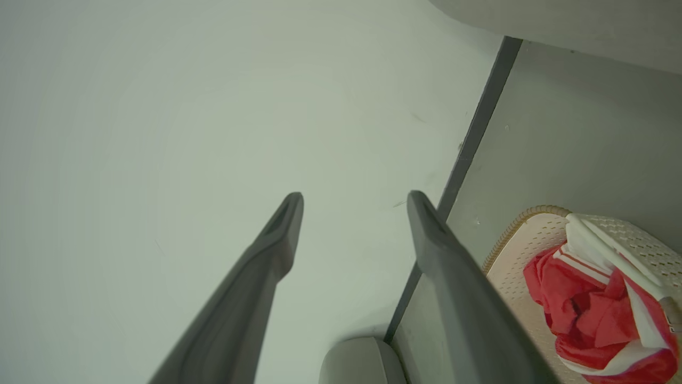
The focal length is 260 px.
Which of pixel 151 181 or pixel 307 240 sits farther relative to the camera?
pixel 307 240

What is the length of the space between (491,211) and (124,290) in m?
1.000

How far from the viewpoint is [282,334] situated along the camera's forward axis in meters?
1.052

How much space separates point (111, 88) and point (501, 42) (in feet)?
2.345

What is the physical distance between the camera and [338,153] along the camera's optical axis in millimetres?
601

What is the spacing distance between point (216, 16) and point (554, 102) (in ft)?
1.922

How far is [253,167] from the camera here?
1.915 ft

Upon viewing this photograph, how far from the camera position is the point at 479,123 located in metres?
0.612

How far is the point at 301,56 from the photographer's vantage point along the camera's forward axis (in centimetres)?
46.4

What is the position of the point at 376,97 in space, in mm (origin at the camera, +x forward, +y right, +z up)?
(535, 71, 190)

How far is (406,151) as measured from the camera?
62.9 centimetres

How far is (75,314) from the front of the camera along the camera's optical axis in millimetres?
759

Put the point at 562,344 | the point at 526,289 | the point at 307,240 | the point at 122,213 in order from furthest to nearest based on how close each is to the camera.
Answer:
the point at 307,240, the point at 122,213, the point at 526,289, the point at 562,344

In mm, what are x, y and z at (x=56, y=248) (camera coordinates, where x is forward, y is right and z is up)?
(600, -681, -136)

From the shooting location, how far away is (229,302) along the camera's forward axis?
64mm

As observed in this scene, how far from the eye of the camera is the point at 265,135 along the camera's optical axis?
1.777 feet

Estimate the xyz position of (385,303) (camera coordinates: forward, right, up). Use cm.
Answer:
(105.2, 17.4, -44.4)

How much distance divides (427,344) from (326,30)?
990 millimetres

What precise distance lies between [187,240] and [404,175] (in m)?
0.573

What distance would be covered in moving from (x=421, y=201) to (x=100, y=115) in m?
0.595

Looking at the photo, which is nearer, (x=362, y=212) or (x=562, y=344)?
(x=562, y=344)

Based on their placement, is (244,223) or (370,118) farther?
(244,223)

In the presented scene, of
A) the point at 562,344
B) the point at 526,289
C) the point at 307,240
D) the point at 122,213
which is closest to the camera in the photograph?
the point at 562,344
